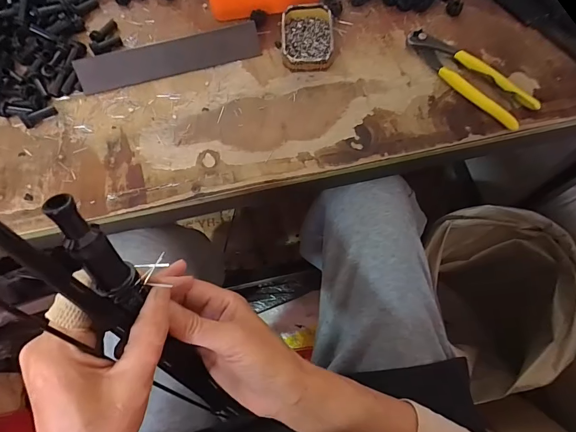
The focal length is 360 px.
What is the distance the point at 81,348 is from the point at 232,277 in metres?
0.867

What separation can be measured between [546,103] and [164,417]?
1.787 ft

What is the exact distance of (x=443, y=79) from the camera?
415mm

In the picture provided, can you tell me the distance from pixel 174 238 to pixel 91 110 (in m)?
0.181

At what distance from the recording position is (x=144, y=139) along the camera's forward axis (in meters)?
0.411

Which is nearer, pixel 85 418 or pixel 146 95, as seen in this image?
pixel 85 418

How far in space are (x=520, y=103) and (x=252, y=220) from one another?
0.814 m

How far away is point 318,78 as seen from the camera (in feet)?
1.412

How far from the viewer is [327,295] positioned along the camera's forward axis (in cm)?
45.7

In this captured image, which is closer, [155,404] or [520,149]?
[155,404]

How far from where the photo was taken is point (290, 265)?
106.1 centimetres

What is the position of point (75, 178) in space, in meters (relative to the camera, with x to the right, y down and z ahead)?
(-0.232, -0.041, 0.395)

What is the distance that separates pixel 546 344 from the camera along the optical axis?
0.592 metres

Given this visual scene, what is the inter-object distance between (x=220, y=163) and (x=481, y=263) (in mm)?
628

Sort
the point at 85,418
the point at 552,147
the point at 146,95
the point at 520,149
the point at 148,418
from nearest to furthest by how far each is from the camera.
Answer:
the point at 85,418, the point at 148,418, the point at 146,95, the point at 552,147, the point at 520,149

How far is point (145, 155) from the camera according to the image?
403 mm

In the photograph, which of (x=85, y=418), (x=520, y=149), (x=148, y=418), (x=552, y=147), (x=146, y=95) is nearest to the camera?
(x=85, y=418)

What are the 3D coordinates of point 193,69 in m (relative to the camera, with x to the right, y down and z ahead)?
(-0.116, -0.179, 0.442)

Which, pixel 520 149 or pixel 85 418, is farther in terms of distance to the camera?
pixel 520 149

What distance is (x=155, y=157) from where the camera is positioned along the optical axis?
0.402 meters

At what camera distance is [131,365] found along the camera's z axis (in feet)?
0.685

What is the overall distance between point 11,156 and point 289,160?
31.4cm

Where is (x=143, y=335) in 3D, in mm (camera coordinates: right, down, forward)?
(-85, 70, 213)
